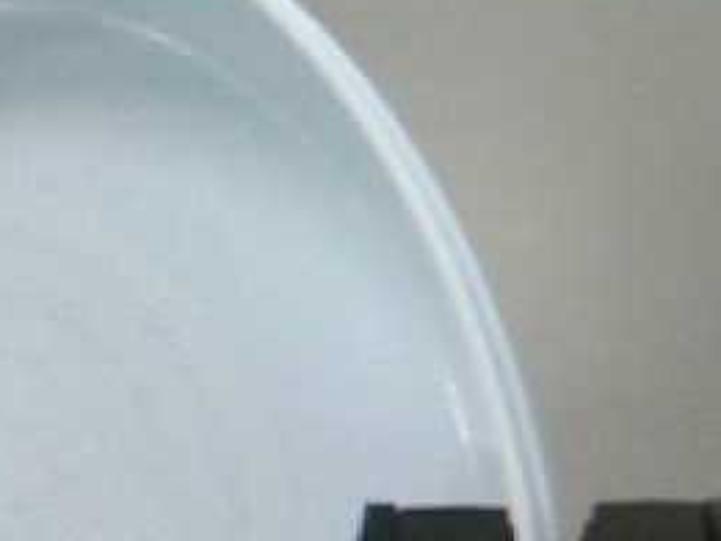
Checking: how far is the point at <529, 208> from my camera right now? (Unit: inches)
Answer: 79.2
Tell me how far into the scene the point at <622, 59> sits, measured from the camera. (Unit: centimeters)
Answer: 223.3
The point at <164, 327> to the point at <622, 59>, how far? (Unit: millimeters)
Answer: 2155
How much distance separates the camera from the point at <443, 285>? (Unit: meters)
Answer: 0.128
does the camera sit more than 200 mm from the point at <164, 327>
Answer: No
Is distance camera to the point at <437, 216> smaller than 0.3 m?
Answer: Yes
